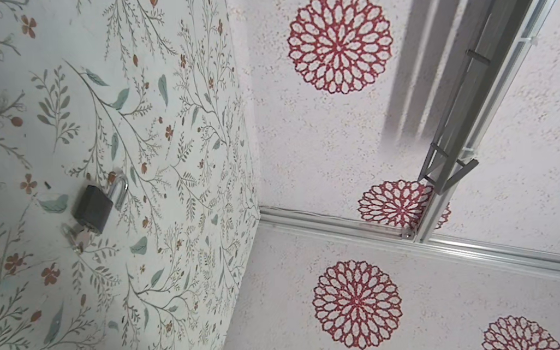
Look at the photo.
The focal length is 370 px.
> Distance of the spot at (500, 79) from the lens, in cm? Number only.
57.0
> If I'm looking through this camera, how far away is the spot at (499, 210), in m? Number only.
0.801
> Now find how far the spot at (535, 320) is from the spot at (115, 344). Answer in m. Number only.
0.883
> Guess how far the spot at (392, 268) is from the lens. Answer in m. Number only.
0.898
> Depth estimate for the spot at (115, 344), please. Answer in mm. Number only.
357
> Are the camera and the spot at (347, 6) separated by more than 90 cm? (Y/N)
N.
